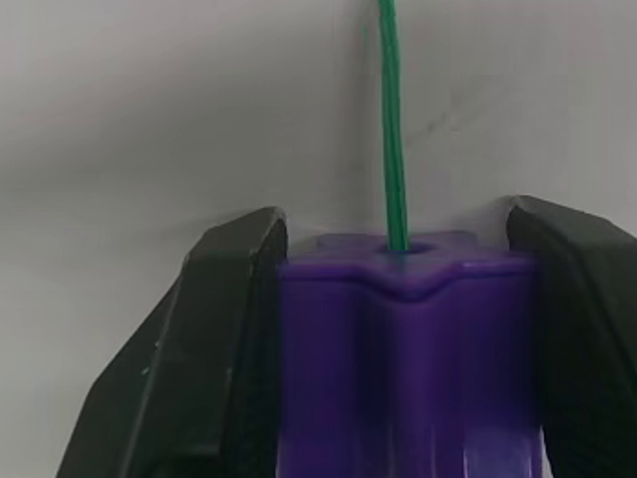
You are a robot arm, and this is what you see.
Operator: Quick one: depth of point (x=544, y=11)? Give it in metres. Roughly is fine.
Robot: About 0.09 m from the camera.
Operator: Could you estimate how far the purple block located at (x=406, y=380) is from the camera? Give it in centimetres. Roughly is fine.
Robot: Close to 8 cm.
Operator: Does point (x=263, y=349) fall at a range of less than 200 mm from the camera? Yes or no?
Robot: yes
